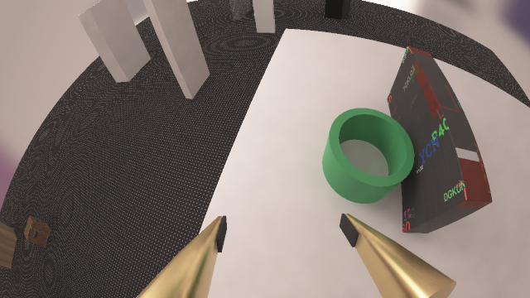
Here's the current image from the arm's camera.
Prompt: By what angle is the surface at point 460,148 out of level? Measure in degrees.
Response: 1°

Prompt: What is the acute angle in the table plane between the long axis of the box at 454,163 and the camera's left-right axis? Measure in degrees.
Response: 77°

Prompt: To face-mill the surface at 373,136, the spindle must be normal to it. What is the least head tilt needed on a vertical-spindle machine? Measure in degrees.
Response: 90°

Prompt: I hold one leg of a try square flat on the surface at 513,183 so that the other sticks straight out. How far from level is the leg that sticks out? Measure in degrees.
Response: 90°

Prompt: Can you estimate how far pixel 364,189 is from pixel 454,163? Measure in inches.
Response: 3 in

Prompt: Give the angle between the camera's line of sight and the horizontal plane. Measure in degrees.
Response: 56°

